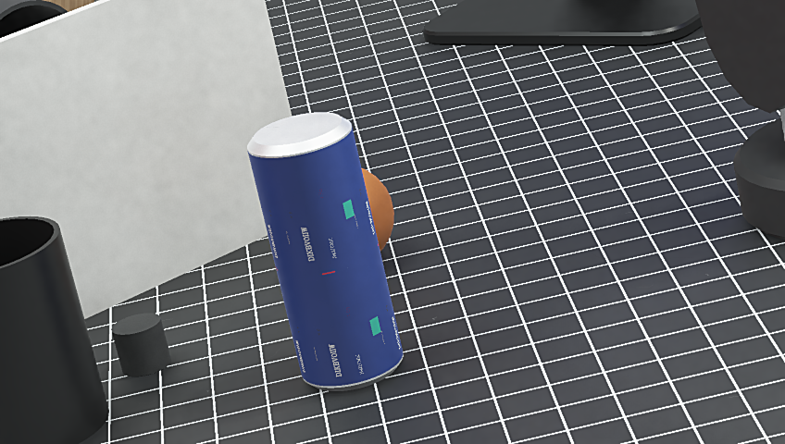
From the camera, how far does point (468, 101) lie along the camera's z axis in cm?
171.2

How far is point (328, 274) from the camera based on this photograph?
4.210 feet

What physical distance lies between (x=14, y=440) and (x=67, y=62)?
0.807ft

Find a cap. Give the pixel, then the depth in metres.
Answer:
[141,344], 1.378 metres

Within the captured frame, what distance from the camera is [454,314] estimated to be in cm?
137.3

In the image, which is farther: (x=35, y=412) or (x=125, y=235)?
(x=125, y=235)

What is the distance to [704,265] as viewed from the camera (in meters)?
1.365

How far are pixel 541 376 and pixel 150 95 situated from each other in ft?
1.091

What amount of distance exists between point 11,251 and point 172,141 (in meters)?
0.175

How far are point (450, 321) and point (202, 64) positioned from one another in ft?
0.798

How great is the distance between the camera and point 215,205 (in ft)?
5.000

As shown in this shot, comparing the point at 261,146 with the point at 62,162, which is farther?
the point at 62,162

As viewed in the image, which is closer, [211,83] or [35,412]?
[35,412]

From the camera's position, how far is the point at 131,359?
1.381m

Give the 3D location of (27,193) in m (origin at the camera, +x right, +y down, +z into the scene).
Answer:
(-0.204, -0.016, 1.447)

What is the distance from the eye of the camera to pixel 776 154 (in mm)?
1396

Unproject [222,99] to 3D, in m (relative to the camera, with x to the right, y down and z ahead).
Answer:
(-0.099, -0.072, 1.515)

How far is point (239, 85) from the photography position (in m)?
1.521
